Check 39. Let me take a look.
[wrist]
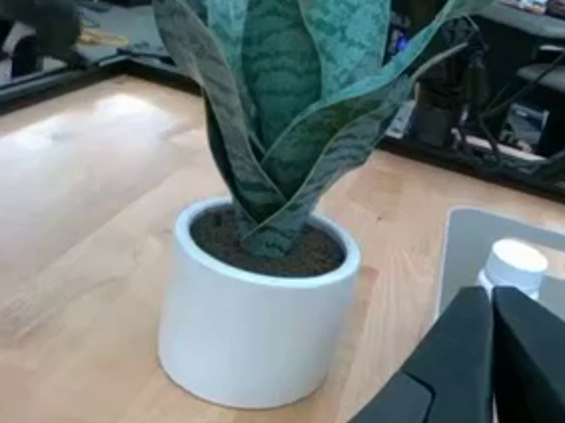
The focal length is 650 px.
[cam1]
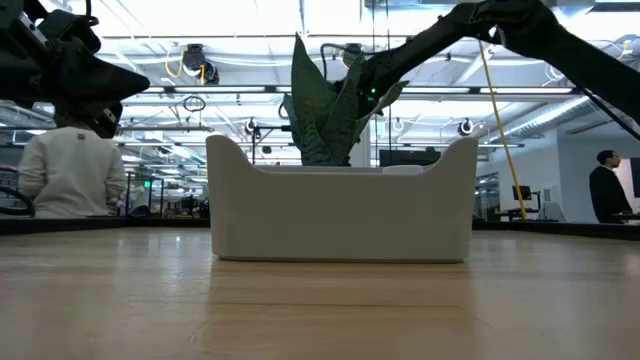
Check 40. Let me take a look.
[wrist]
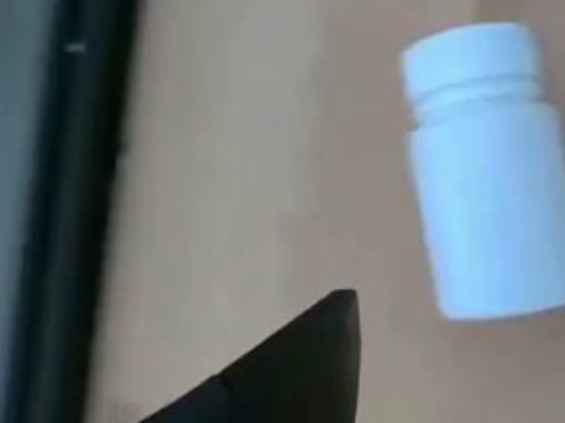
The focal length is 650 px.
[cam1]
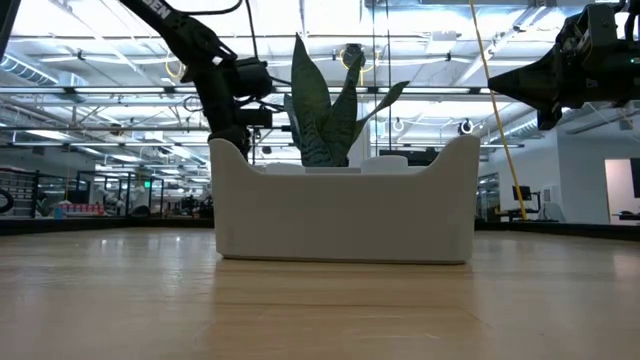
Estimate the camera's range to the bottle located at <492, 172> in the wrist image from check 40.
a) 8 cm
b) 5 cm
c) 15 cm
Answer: c
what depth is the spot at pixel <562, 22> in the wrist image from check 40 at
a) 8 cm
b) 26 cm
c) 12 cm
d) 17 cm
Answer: d
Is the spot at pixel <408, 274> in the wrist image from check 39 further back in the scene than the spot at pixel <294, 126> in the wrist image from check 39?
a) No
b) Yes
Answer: b
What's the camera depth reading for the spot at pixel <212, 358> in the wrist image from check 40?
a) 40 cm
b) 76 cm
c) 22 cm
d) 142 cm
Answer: c
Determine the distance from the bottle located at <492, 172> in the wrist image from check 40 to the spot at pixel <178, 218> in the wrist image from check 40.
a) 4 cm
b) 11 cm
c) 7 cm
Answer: b
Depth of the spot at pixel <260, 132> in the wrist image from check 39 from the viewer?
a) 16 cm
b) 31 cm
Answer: b
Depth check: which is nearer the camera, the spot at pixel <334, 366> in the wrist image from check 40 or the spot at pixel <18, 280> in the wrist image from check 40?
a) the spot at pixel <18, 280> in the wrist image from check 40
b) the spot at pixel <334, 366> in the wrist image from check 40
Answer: b
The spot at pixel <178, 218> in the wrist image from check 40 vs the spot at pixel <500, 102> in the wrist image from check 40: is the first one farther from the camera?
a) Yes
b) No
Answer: a
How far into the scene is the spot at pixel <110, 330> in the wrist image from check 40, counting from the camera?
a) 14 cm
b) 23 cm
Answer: b
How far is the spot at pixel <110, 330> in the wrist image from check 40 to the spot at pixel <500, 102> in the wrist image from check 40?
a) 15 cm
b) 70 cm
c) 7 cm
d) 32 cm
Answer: a
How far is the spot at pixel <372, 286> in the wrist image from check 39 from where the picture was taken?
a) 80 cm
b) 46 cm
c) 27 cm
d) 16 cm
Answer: b
